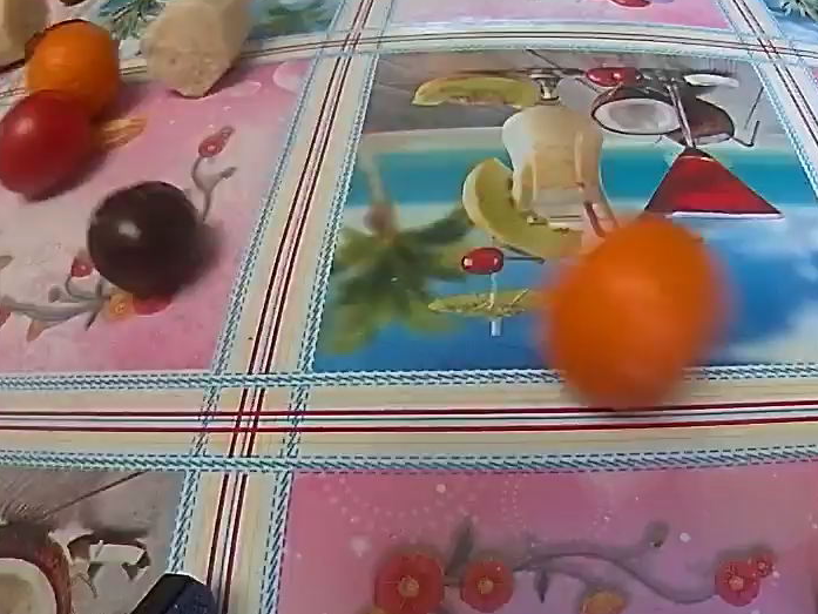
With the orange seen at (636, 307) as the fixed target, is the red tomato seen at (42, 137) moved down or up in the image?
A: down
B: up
A
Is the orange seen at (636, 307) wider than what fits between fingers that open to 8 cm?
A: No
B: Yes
A
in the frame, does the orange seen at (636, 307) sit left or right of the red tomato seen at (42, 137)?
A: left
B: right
B
